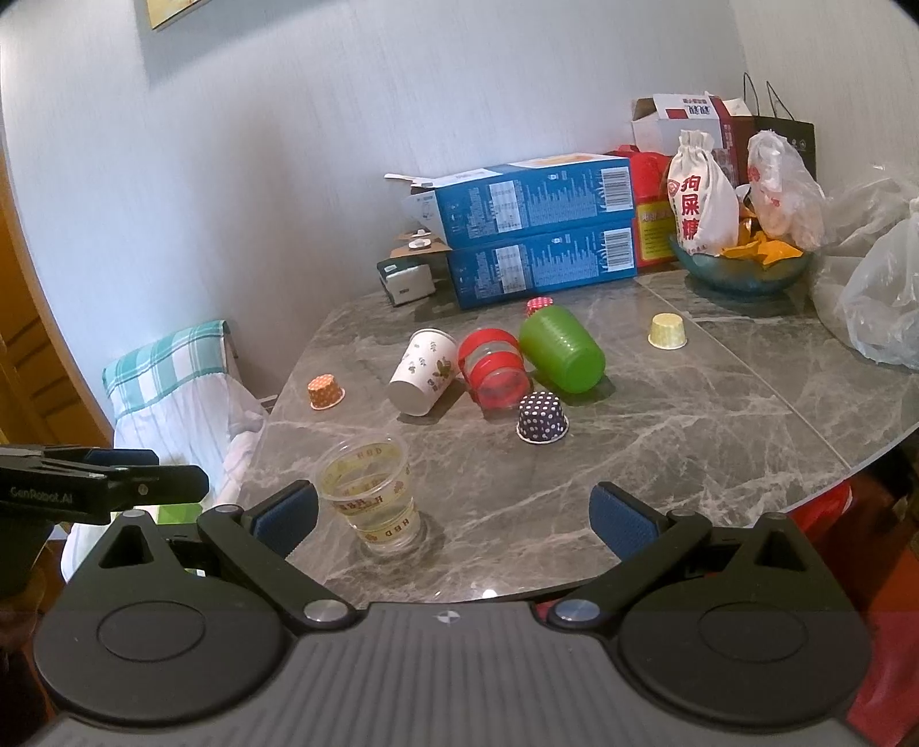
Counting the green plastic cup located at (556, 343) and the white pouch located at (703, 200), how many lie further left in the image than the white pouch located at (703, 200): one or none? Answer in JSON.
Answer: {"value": "one"}
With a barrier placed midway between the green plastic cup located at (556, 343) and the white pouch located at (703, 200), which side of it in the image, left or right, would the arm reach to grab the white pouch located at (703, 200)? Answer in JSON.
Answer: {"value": "right"}
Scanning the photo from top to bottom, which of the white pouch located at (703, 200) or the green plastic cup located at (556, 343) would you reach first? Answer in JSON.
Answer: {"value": "the white pouch"}
